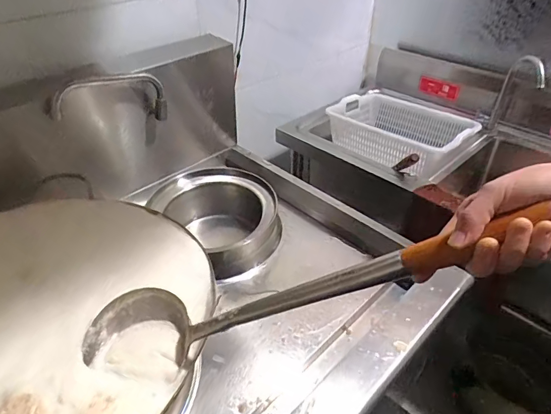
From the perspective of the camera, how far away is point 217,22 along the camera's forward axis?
46.94 inches

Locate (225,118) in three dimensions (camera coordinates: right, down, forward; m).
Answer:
(-0.151, -0.266, 1.213)

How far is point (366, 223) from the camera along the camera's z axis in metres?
0.940

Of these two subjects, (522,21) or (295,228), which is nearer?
(295,228)

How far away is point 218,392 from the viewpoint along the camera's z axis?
0.673 m

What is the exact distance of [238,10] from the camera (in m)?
1.268

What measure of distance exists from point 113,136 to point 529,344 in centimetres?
122.6

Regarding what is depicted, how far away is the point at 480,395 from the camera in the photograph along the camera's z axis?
1200mm

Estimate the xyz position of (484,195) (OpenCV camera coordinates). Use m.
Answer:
(0.157, -0.009, 0.303)

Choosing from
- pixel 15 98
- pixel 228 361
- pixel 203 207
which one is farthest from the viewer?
pixel 203 207

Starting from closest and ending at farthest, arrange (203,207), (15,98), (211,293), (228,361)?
1. (211,293)
2. (228,361)
3. (15,98)
4. (203,207)

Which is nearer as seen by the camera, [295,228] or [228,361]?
[228,361]

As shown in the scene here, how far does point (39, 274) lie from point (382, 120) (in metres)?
1.206

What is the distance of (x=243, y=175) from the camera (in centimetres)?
106.3

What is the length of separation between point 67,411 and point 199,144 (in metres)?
0.931

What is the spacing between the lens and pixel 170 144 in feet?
4.180

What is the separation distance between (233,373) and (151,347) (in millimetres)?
226

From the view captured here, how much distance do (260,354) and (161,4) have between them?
35.15 inches

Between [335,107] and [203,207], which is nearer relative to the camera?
[203,207]

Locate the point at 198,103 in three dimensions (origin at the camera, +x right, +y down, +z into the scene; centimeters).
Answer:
(-22.4, -29.9, 116.8)

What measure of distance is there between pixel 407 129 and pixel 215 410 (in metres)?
1.090

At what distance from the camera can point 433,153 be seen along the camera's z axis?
110.7 centimetres

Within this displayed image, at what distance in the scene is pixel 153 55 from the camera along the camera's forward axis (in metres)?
1.051
